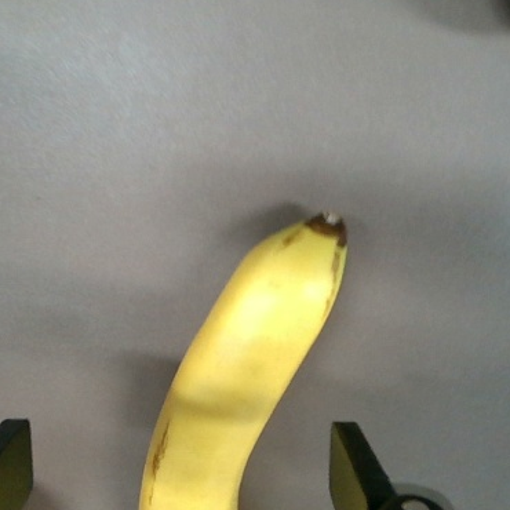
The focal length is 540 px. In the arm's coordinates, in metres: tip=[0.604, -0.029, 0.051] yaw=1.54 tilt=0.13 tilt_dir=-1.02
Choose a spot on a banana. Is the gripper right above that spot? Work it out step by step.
Banana: at (266, 320)
Going straight down, the gripper lands at: (190, 421)
Error right in the picture ≈ 0.026 m
Error up in the picture ≈ 0.037 m
Picture right, in the arm's axes = (cos(yaw), sin(yaw)) = (cos(1.54), sin(1.54)) = (0.031, 1.000)
Picture up, in the arm's axes = (-sin(yaw), cos(yaw)) = (-1.000, 0.031)
Move = error right · picture right + error up · picture up = 0.026 · (0.031, 1.000) + 0.037 · (-1.000, 0.031) = (-0.036, 0.027) m
Target = tip + move = (0.604, -0.029) + (-0.036, 0.027) = (0.568, -0.002) m
Distance to move = √((-0.036)² + 0.027²) = 0.045 m
Lined up (within 0.02 m)? 0.045 ≥ 0.02, so no
